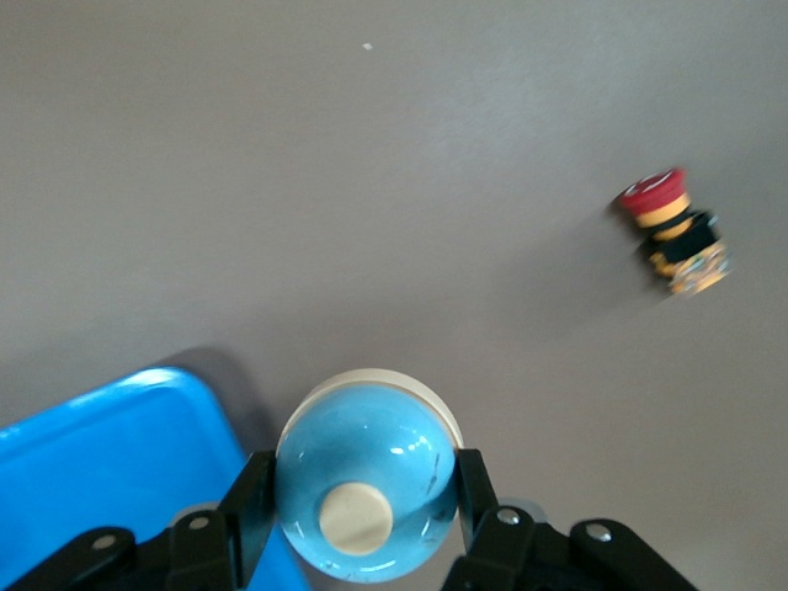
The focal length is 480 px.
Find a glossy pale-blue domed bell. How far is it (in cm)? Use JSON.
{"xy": [367, 494], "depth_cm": 12.5}
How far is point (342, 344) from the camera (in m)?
0.336
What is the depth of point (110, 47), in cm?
30.9
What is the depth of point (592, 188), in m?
0.322
